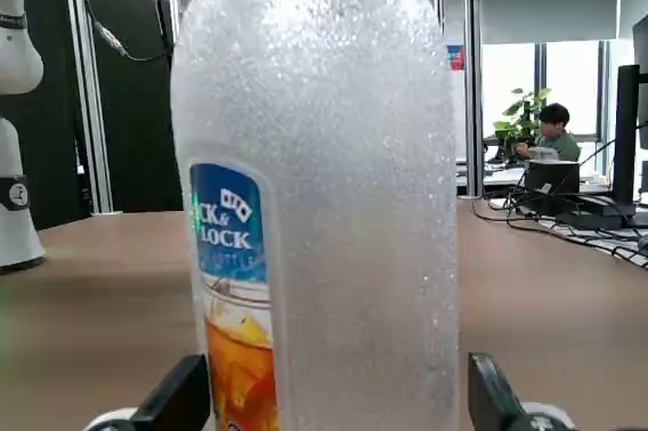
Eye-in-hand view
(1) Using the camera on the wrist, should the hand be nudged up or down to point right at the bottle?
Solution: Go up to aim at the bottle.
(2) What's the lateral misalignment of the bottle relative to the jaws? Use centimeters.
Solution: 0.2 cm left, approximately.
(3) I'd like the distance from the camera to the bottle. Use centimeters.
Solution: Maybe 11.4 cm.
